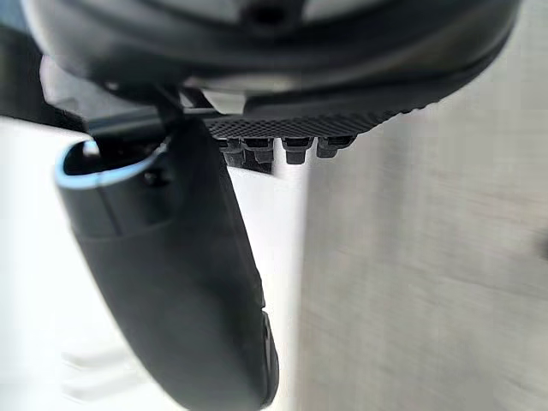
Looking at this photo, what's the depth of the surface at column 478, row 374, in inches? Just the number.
20.0
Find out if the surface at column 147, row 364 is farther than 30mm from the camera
yes
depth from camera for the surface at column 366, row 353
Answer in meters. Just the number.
0.672
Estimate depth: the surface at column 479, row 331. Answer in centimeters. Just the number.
51.1
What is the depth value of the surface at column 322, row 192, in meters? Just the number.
0.792
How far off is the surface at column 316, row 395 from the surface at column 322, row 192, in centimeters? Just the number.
60.9
